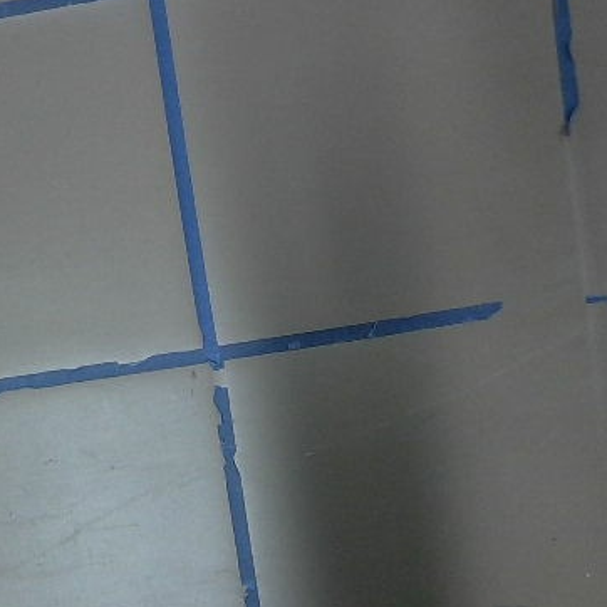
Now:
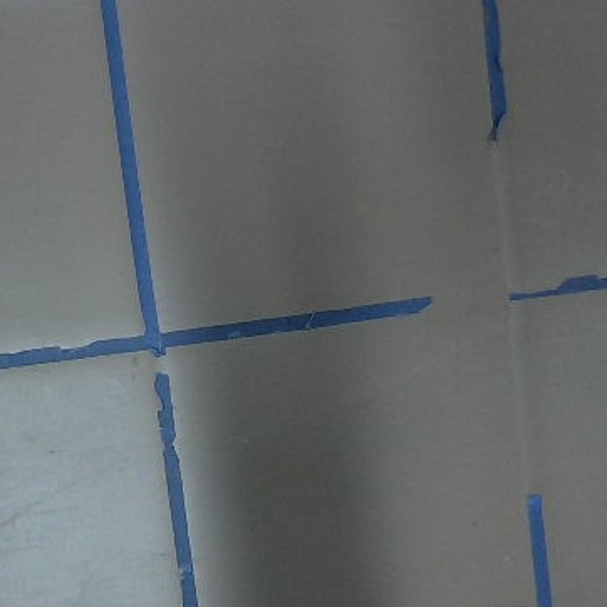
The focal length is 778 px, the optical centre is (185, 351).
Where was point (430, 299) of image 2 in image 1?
[500, 304]
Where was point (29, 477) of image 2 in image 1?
[90, 493]
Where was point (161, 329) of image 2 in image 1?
[219, 342]
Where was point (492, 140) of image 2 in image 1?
[563, 135]
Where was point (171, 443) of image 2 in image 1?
[232, 457]
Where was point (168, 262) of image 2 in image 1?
[225, 273]
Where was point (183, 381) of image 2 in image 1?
[243, 394]
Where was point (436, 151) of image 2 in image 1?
[504, 149]
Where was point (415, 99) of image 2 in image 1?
[480, 96]
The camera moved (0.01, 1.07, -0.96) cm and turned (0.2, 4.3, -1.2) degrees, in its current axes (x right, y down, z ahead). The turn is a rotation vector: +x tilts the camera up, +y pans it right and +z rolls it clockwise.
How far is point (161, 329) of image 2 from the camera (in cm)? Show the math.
Same point in image 1: (219, 342)
Lens distortion: small
Without the rotation = (219, 342) rotated by (-0.2, -4.3, 1.2) degrees = (161, 345)
Disparity in y = 345 - 329 = 16 px
Pixels from centre = 345 - 351 = -6 px
Depth = (focal length * move down - pixels from centre * move ahead) / disparity = (778 * 1.07 - (-6) * (-0.96)) / 16 = (832.46 - 5.76) / 16 = 826.7 / 16 = 51.7 cm
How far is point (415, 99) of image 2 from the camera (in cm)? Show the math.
Same point in image 1: (480, 96)
Lens distortion: small
Without the rotation = (480, 96) rotated by (-0.2, -4.3, 1.2) degrees = (420, 111)
Disparity in y = 111 - 99 = 12 px
Pixels from centre = 111 - 351 = -240 px
Depth = (focal length * move down - pixels from centre * move ahead) / disparity = (778 * 1.07 - (-240) * (-0.96)) / 12 = (832.46 - 230.4) / 12 = 602.06 / 12 = 50.2 cm
